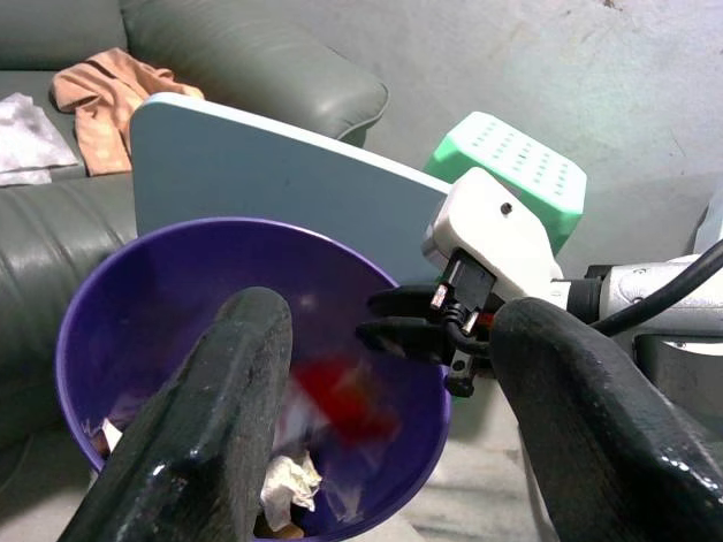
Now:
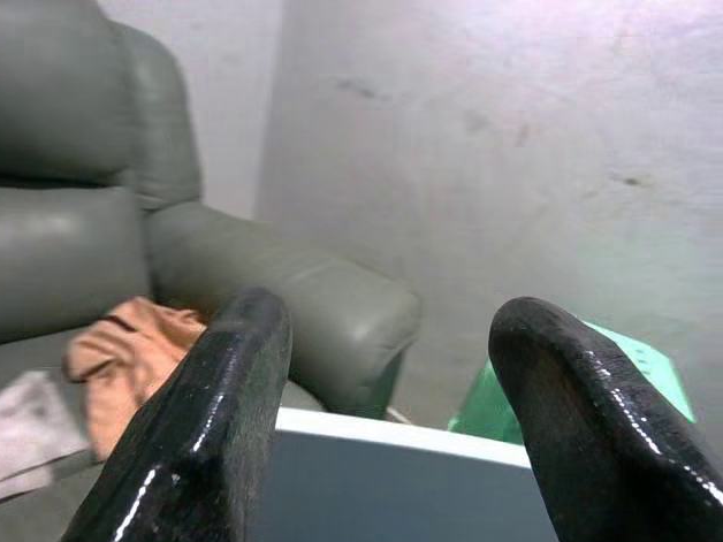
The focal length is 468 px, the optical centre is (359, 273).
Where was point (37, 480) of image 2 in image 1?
[39, 178]
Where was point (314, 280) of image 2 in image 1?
[290, 56]
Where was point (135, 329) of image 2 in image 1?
[116, 77]
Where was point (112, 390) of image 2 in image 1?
[98, 123]
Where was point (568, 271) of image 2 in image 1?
[527, 90]
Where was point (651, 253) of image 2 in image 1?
[603, 80]
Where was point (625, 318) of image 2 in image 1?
[566, 140]
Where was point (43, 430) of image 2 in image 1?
[39, 142]
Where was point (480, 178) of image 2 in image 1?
out of view
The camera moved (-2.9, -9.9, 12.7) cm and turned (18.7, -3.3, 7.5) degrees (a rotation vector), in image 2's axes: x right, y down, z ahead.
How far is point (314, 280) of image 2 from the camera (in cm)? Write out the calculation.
Match in image 1: (290, 56)
Lens distortion: small
With the camera's turn undone = (290, 56) rotated by (-18.7, 3.3, -7.5) degrees = (306, 231)
Shift in y = 231 - 280 = -49 px
Pixels from centre = 231 - 273 = -42 px
Depth = (focal length · move down - pixels from centre · move ahead) / shift = (468 · (-9.9) - (-42) · 12.7) / (-49) = (-4633.2 - (-533.4)) / (-49) = -4099.8 / (-49) = 83.7 cm
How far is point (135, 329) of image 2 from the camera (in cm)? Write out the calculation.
Match in image 1: (116, 77)
Lens distortion: small
With the camera's turn undone = (116, 77) rotated by (-18.7, 3.3, -7.5) degrees = (152, 270)
Shift in y = 270 - 329 = -59 px
Pixels from centre = 270 - 273 = -3 px
Depth = (focal length · move down - pixels from centre · move ahead) / shift = (468 · (-9.9) - (-3) · 12.7) / (-59) = (-4633.2 - (-38.1)) / (-59) = -4595.1 / (-59) = 77.9 cm
